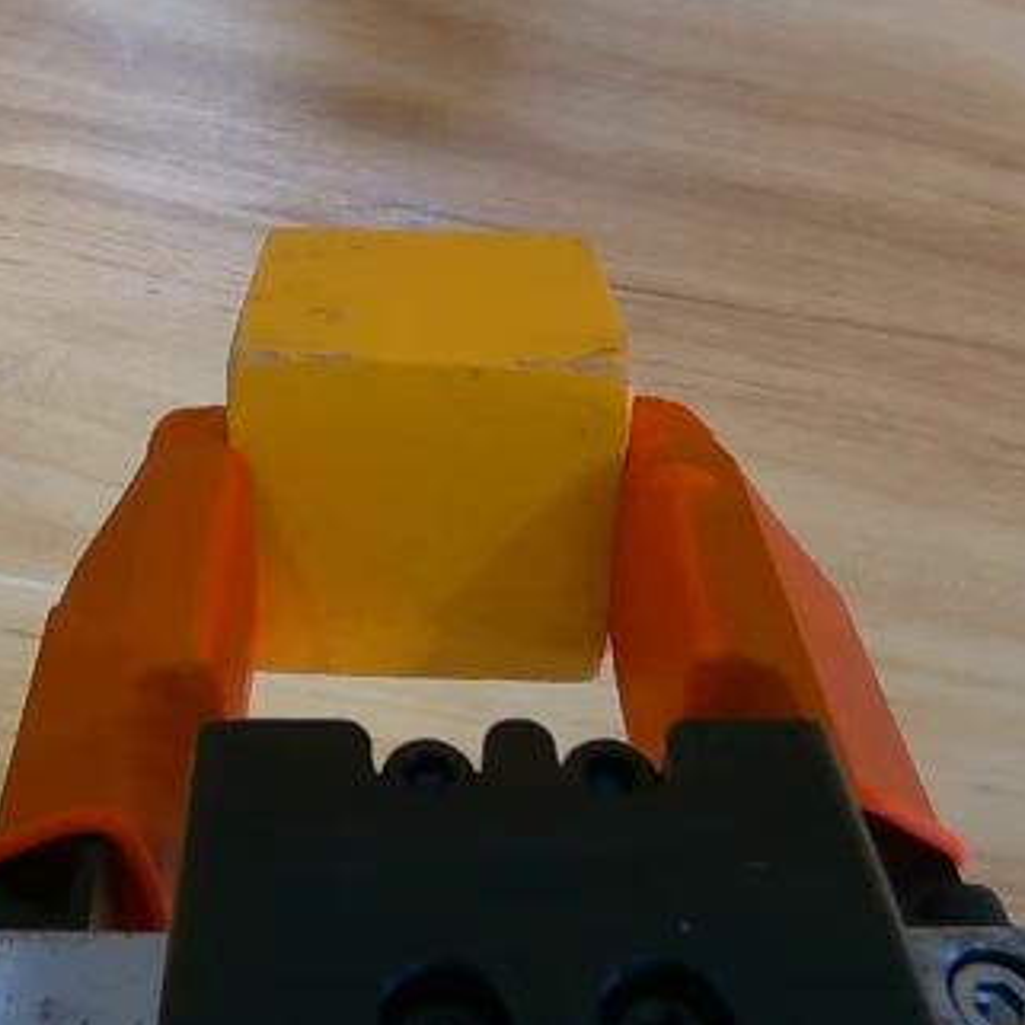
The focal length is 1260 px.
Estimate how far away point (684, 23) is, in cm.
22.2
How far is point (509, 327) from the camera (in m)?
0.132
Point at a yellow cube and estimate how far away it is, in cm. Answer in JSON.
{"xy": [429, 397], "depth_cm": 12.6}
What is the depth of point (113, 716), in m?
0.096
